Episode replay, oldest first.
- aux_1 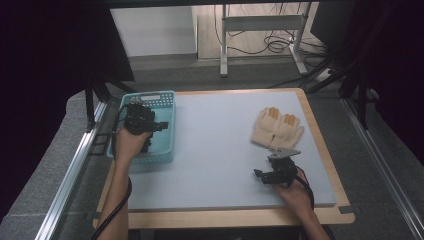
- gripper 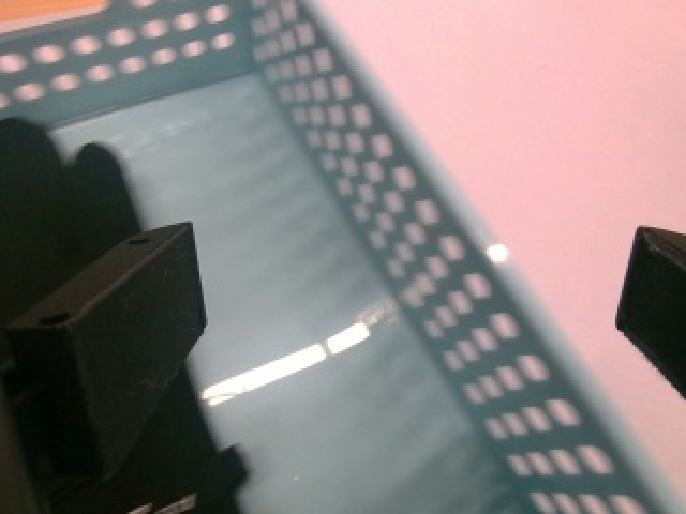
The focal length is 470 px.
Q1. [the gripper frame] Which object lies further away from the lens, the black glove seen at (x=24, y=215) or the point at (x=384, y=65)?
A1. The point at (x=384, y=65).

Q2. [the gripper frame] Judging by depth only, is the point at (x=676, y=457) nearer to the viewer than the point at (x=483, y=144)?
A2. Yes.

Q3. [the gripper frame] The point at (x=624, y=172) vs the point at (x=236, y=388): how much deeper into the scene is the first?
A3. 2.8 in.

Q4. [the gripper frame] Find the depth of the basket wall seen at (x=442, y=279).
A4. 6.6 in.

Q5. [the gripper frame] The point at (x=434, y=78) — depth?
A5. 10.9 in.

